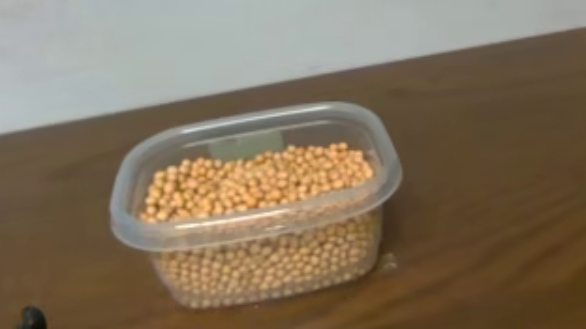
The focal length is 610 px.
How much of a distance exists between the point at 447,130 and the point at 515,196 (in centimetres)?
10.7

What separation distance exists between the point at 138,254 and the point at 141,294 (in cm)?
4.1

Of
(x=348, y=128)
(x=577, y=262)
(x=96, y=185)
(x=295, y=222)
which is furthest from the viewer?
(x=96, y=185)

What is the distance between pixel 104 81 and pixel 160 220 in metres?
0.32

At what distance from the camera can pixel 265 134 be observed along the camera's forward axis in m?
0.40

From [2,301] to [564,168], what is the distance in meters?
0.38

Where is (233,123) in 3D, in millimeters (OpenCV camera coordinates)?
(-37, -27, 397)

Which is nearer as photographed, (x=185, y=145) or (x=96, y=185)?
(x=185, y=145)

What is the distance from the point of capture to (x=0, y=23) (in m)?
0.56

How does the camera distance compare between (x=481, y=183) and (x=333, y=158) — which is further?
(x=481, y=183)

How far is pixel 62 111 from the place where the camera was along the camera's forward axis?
608mm

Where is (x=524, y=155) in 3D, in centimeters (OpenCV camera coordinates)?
(17.3, -0.7, 43.9)

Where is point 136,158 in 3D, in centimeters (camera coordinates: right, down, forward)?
(-9.3, -0.4, 37.7)

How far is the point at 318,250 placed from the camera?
0.33 meters

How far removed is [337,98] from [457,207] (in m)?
0.21

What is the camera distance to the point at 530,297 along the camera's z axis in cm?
32.0

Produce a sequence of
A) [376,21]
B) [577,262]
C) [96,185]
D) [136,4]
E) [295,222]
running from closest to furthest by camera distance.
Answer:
1. [295,222]
2. [577,262]
3. [96,185]
4. [136,4]
5. [376,21]

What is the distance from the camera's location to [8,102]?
59.5 cm

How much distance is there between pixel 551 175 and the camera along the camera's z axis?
1.352ft

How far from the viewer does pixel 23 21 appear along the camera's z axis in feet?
1.84

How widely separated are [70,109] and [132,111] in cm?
5.7

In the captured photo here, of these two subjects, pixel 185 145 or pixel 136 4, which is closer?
pixel 185 145

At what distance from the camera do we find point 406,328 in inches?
12.53
